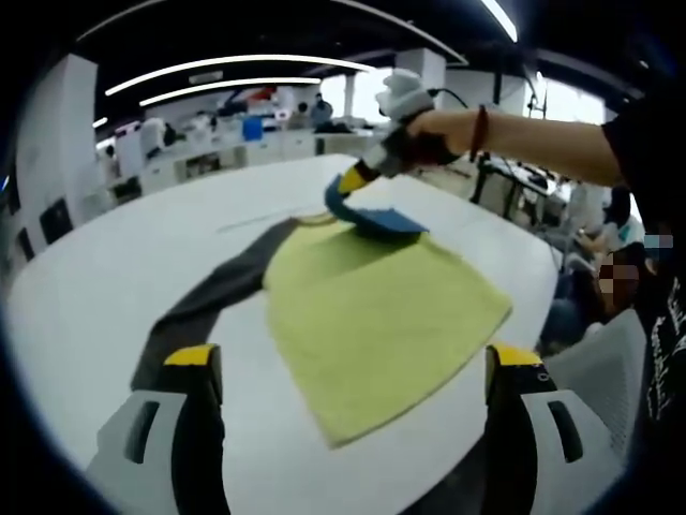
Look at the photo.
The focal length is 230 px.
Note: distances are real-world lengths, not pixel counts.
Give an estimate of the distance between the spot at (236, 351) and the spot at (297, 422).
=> 11.0 cm
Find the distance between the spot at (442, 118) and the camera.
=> 21.8 cm
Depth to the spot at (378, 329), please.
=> 26.4 cm
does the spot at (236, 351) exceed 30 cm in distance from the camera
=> no
